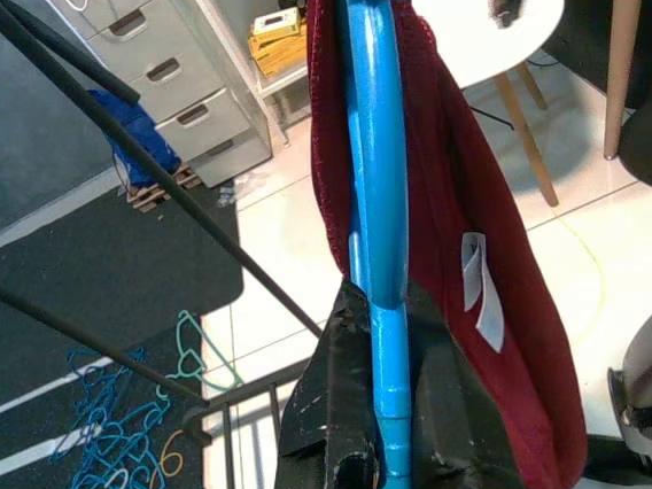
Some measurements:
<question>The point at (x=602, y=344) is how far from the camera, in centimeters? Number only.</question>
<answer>84</answer>
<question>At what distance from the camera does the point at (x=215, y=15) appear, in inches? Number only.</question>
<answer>58</answer>
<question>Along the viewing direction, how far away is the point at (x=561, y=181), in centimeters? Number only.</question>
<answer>107</answer>
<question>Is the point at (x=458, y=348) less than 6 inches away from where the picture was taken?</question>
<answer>Yes</answer>
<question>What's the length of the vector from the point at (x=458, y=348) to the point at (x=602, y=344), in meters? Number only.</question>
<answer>0.91</answer>
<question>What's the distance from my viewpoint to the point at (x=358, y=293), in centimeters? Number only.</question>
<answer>9</answer>
